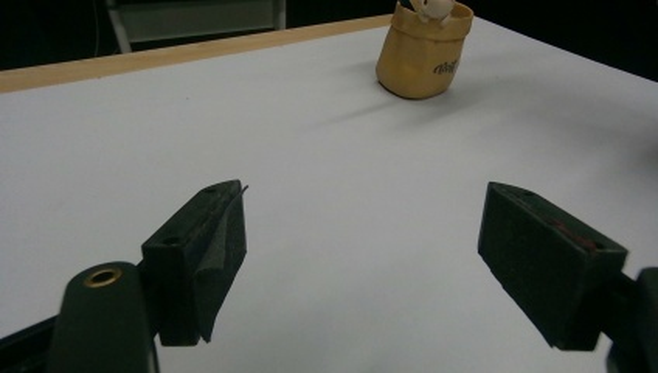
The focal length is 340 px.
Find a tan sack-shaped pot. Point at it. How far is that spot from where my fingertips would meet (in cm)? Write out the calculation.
Where the fingertips would meet: at (357, 209), depth ≈ 11.4 cm
Tan sack-shaped pot: at (421, 50), depth ≈ 31.0 cm
Forward = object depth − fingertip depth = 31.0 − 11.4 = 19.6 cm
Right of the fingertips ≈ 7.5 cm
Down from the fingertips ≈ -13.3 cm
Straight-line distance = √(forward² + right² + down²) = √(19.6² + 7.5² + (-13.3)²) = 24.8 cm
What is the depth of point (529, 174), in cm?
27.3
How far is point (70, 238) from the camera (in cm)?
18.5
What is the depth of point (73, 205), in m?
0.202
